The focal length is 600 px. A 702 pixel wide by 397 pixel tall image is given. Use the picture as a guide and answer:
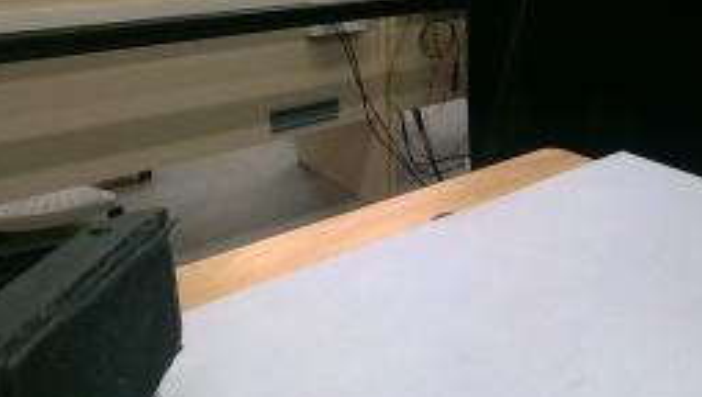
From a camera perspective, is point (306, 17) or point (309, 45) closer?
point (306, 17)

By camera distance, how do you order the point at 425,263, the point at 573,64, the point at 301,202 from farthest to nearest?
the point at 301,202 > the point at 573,64 > the point at 425,263

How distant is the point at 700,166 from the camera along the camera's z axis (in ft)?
4.226

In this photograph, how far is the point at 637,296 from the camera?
0.430m

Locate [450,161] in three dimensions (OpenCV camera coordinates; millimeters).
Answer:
(363, -135, 2150)

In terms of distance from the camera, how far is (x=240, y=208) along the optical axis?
202.5 centimetres

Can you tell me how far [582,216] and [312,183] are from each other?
168.3 centimetres

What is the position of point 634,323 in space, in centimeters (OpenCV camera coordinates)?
(19.7, 8.7, 40.1)

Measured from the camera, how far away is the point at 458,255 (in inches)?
19.55

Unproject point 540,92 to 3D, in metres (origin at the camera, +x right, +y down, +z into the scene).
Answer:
(0.520, -0.289, 1.592)

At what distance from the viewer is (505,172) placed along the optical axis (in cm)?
70.0

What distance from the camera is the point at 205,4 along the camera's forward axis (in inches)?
54.10

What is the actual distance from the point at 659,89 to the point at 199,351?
1.308m

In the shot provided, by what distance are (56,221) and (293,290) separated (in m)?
1.568

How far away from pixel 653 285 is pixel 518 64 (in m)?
1.197

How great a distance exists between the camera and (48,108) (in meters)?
1.334

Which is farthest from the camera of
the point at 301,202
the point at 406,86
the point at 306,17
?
the point at 301,202

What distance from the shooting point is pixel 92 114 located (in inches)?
54.64

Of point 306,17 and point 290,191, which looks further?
point 290,191

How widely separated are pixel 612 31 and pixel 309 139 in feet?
3.776

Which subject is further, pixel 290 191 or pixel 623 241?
pixel 290 191

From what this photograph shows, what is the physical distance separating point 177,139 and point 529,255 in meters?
1.197

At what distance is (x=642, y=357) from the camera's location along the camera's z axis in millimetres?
370
